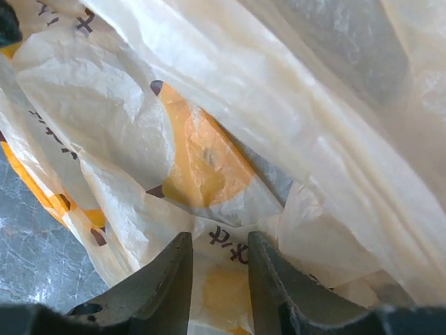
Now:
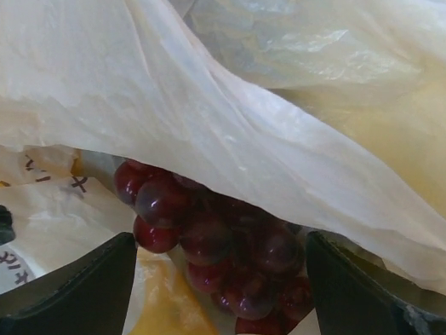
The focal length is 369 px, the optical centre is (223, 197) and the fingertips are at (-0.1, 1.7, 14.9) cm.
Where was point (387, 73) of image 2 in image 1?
out of view
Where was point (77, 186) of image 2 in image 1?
[82, 27]
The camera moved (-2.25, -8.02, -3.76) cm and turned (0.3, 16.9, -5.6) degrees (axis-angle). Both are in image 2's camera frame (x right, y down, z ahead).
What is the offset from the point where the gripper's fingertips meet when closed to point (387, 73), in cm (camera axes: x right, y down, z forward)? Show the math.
In image 1: out of view, so can't triangulate
Depth ≈ 15.6 cm
Right of the camera = (x - centre x) × depth / focal length = (387 - 223) × 15.6 / 369 = 6.9 cm
Down from the camera = (y - centre y) × depth / focal length = (73 - 197) × 15.6 / 369 = -5.2 cm
From the fingertips = (right, down, depth) - fingertips = (6.9, -5.2, 15.6) - (-0.1, 1.7, 14.9) = (7.0, -6.9, 0.7) cm
Between the fingers? no
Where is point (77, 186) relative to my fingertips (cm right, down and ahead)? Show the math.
In image 1: (82, 27)
Lens distortion: small
With the camera's turn undone = (82, 27) rotated by (-0.3, -16.9, 5.6) degrees = (-40, -21)
Shift in y = -21 - 186 = -207 px
Pixels from centre = -21 - 197 = -218 px
Depth = (focal length × move down - pixels from centre × move ahead) / shift = (369 × (-8.02) - (-218) × (-3.76)) / (-207) = (-2959.38 - 819.68) / (-207) = -3779.06 / (-207) = 18.3 cm
Right of the camera = (x - centre x) × depth / focal length = (77 - 223) × 18.3 / 369 = -7.2 cm
Down from the camera = (y - centre y) × depth / focal length = (186 - 197) × 18.3 / 369 = -0.5 cm
From the fingertips = (right, down, depth) - fingertips = (-7.2, -0.5, 18.3) - (-0.1, 1.7, 14.9) = (-7.1, -2.2, 3.4) cm
Between the fingers? no
